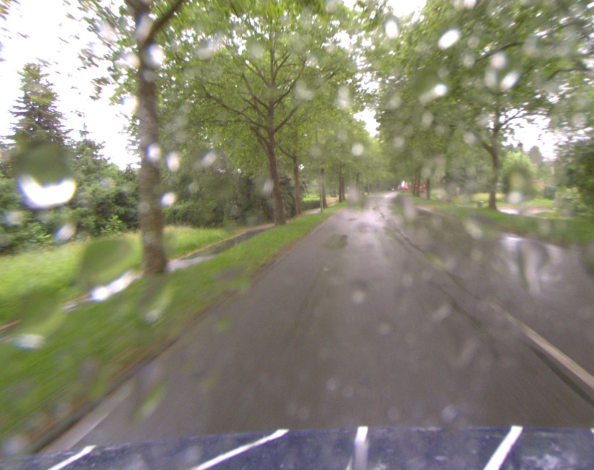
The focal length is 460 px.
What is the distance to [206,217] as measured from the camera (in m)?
48.8

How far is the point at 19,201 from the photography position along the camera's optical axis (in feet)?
90.4

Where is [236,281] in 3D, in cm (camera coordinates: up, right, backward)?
(-87, -104, -911)

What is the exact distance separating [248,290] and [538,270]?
222 inches

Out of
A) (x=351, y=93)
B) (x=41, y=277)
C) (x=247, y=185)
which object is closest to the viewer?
(x=41, y=277)

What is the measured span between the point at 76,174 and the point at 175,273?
26.7 metres

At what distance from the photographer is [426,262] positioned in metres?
10.2

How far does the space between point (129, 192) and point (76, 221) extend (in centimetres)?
650

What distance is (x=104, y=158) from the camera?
40518mm

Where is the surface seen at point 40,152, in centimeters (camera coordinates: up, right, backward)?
(691, -2033, -4050)

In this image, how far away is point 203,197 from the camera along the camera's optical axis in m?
49.8

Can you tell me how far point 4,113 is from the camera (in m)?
41.2

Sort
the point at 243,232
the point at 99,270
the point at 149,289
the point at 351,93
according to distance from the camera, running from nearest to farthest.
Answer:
1. the point at 149,289
2. the point at 99,270
3. the point at 351,93
4. the point at 243,232

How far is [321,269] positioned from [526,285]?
15.2 ft

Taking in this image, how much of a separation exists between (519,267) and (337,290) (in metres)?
4.00

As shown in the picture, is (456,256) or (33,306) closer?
(456,256)

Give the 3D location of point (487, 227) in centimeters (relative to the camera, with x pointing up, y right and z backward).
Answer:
(28, 797, -1786)

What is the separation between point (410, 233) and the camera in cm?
1768

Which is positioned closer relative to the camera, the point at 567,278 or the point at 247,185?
the point at 567,278

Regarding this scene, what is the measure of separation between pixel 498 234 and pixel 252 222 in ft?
114

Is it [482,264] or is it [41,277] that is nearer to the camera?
[482,264]

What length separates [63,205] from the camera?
32045 mm

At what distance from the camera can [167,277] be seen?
10.2 metres
